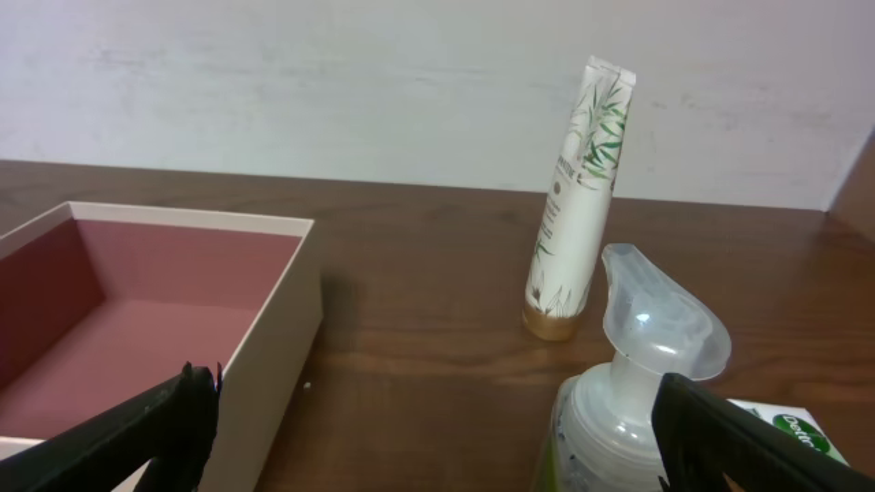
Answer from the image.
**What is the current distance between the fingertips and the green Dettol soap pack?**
About 29.0 centimetres.

